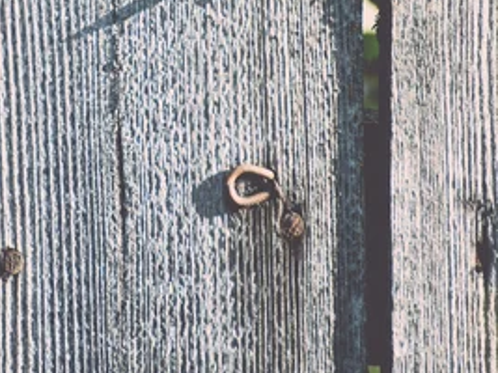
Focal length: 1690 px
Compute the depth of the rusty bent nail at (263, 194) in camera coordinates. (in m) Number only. 0.486
